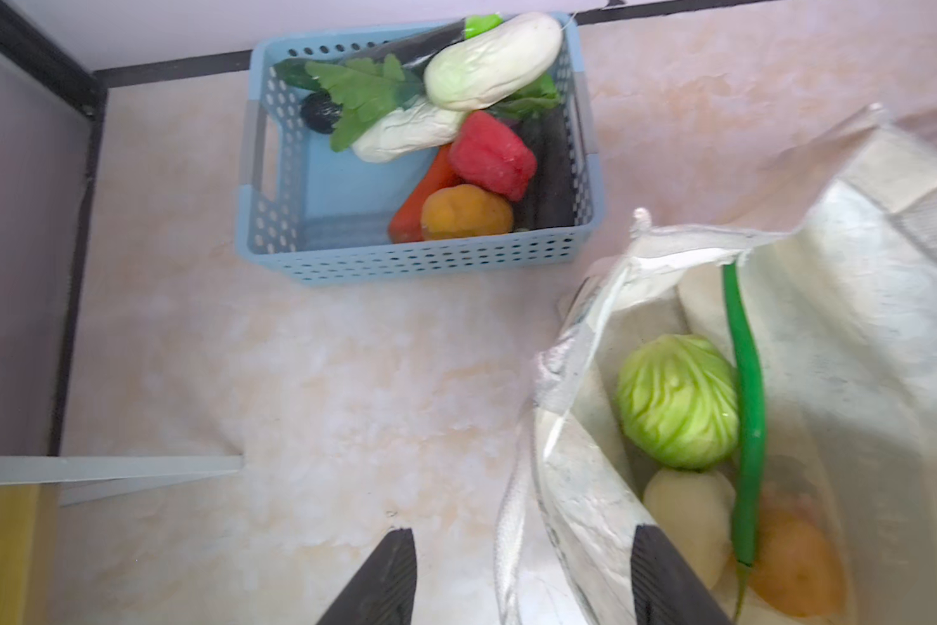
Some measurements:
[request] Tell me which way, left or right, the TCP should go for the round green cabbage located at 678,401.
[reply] right
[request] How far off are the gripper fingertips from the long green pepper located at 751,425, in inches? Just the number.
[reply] 10.2
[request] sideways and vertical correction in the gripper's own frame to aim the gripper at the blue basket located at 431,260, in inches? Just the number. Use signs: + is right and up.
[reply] -2.8, -1.5
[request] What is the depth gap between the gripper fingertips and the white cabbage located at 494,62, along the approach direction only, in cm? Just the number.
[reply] 33.8
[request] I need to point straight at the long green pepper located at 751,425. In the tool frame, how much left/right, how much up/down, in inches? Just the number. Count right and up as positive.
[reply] 6.5, -4.4
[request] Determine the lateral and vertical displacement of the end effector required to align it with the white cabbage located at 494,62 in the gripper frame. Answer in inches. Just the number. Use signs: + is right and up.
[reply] -0.6, 4.1
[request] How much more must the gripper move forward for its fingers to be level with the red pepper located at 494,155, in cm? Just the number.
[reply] 31.8
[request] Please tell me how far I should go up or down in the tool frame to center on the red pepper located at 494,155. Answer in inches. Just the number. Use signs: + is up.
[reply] 1.5
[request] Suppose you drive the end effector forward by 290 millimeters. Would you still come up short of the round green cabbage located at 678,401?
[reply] nope
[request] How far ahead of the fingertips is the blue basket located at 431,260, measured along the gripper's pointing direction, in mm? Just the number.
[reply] 286
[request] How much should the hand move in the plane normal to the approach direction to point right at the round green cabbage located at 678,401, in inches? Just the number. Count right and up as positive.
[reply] 4.5, -3.9
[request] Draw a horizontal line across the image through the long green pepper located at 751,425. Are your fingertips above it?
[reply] nope
